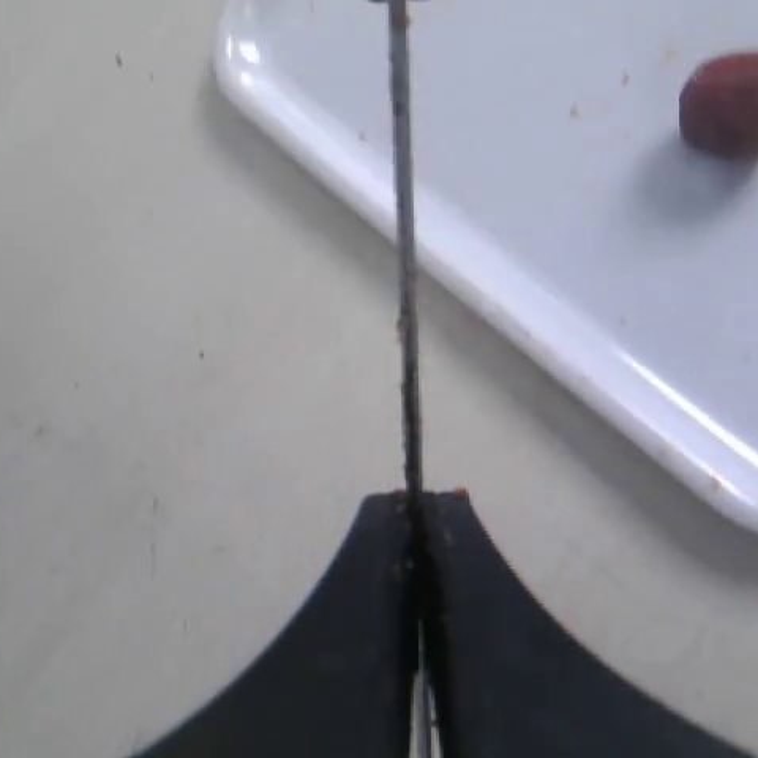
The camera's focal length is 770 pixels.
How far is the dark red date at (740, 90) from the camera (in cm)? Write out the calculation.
Actual span ≈ 2.6 cm
Edge pixels: (740, 52), (740, 158)
Span in pixels = 158 − 52 = 106 px
Distance from the camera = focal length × actual span / span in pixels = 770 × 2.6 / 106 = 18.9 cm
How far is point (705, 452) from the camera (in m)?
0.20
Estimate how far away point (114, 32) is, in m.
0.31
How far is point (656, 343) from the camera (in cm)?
21.4
